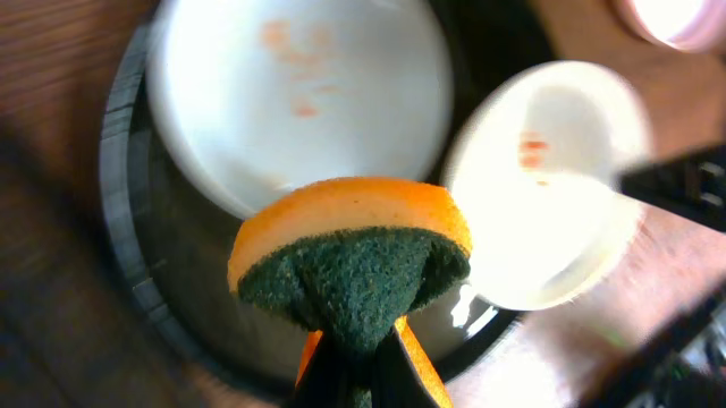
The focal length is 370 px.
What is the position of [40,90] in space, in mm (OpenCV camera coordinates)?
(-181, -65, 205)

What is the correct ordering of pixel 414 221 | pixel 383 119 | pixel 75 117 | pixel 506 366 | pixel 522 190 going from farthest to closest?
1. pixel 506 366
2. pixel 522 190
3. pixel 383 119
4. pixel 75 117
5. pixel 414 221

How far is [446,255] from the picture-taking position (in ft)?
0.264

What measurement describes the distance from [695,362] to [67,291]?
623 millimetres

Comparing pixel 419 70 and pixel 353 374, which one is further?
pixel 419 70

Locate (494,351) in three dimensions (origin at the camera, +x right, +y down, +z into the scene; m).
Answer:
(0.123, 0.137, 0.343)

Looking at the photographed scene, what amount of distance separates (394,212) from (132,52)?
224 mm

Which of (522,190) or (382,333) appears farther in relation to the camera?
(522,190)

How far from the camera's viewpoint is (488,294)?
0.299 m

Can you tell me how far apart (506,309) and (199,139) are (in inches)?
11.40

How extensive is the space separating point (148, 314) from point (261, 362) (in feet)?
0.272

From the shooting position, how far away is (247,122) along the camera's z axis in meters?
0.242

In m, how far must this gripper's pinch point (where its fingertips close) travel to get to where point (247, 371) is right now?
0.200

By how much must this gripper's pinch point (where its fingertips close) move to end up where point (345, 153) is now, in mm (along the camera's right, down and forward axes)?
(-11, -71, 172)

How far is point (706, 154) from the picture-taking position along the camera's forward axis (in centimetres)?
27.6

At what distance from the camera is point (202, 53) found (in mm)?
223

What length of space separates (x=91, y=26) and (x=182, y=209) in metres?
0.116

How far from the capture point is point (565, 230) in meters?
0.329

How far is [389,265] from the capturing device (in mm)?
74

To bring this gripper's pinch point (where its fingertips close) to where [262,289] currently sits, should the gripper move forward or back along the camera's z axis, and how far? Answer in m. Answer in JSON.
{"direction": "back", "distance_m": 0.018}

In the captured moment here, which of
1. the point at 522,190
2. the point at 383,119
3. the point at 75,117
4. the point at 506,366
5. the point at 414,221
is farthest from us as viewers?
the point at 506,366

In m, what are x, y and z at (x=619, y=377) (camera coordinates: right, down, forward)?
(0.294, 0.198, 0.416)

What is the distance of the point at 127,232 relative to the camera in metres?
0.223

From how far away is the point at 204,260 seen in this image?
0.245 m

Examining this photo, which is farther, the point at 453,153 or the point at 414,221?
the point at 453,153

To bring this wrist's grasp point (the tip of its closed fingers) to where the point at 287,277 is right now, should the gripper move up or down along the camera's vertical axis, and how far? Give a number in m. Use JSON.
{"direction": "up", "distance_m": 0.019}

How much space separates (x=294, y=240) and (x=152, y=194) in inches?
7.75
